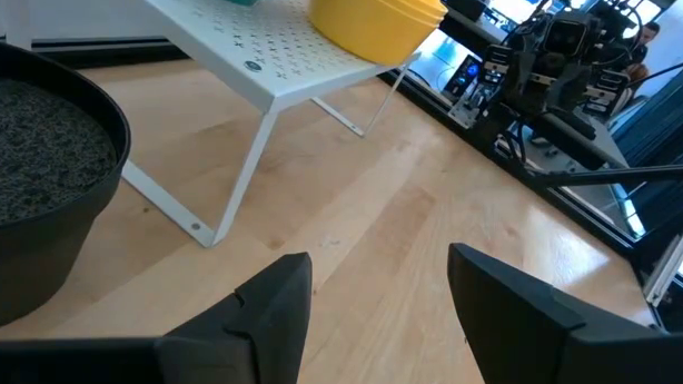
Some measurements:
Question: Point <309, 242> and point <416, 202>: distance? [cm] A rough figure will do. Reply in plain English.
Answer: About 18 cm apart.

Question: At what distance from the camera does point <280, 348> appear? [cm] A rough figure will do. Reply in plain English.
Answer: Around 7 cm.

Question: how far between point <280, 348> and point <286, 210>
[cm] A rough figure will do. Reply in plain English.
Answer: Looks like 26 cm.

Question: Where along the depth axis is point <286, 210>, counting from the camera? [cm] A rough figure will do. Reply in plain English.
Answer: Approximately 33 cm.

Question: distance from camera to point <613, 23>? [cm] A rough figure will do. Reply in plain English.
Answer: That's 48 cm.

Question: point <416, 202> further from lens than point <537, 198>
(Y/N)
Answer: N

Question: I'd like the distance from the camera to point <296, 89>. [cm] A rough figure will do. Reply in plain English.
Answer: Somewhere near 20 cm.

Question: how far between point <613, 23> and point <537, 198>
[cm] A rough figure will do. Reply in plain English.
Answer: Roughly 30 cm in a straight line.

